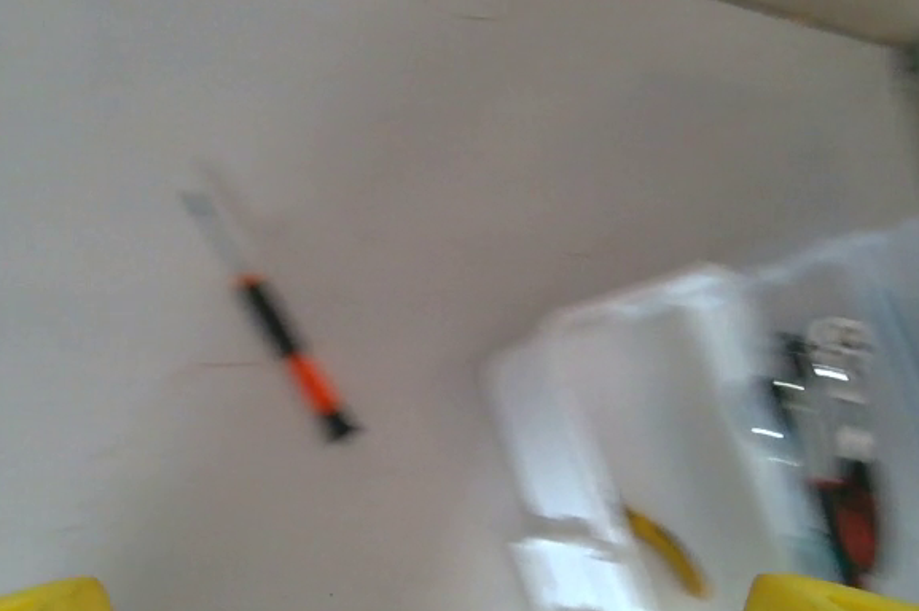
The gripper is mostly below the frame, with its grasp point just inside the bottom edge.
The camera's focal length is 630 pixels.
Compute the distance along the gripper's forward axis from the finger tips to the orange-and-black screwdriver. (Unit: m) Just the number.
0.226

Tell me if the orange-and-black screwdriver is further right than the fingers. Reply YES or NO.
NO

